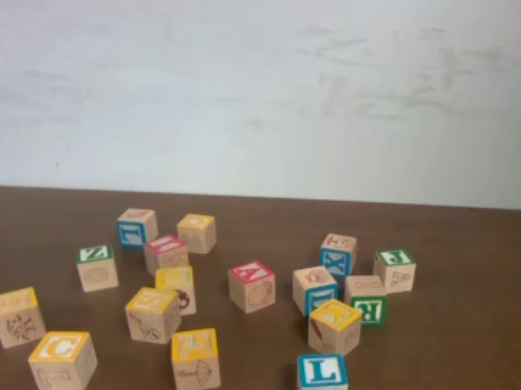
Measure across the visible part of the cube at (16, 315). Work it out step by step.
Physical size ≈ 4.2 cm
Opposite edges: (10, 292), (24, 343)
Apparent size = √((24 - 10)² + (343 - 292)²) = 53 px
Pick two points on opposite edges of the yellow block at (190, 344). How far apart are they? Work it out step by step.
Physical size ≈ 3.0 cm
Opposite edges: (171, 347), (215, 342)
Apparent size = √((215 - 171)² + (347 - 342)²) = 44 px
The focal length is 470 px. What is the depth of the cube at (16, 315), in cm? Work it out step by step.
Distance = focal length · physical size / apparent size = 470 · 4.2 / 53 = 37.2 cm
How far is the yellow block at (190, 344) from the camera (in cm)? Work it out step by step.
Distance = focal length · physical size / apparent size = 470 · 3.0 / 44 = 32.0 cm
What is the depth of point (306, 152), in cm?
60.9
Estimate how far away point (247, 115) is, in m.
0.58
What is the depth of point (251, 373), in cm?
34.7
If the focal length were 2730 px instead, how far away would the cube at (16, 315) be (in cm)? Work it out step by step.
Distance = focal length · physical size / apparent size = 2730 · 4.2 / 53 = 216.3 cm
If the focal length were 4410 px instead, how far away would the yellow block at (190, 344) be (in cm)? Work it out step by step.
Distance = focal length · physical size / apparent size = 4410 · 3.0 / 44 = 300.7 cm
